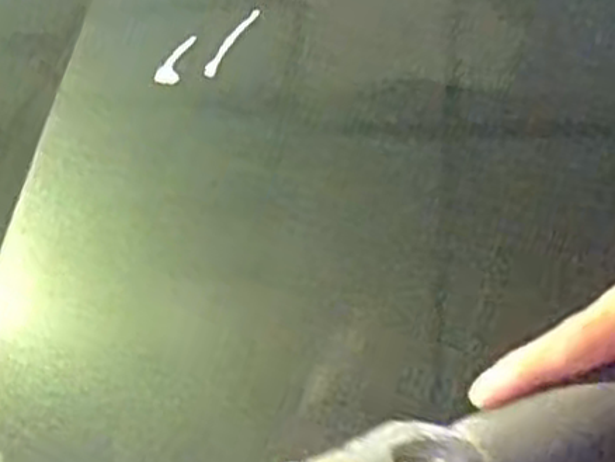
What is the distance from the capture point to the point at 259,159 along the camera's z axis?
5.402 feet

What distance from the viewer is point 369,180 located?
61.86 inches

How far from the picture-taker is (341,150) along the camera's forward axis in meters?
1.666

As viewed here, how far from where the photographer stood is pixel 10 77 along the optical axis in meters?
1.798

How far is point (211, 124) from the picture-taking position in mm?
1633

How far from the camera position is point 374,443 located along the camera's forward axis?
0.389 metres

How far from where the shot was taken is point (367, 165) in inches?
62.97
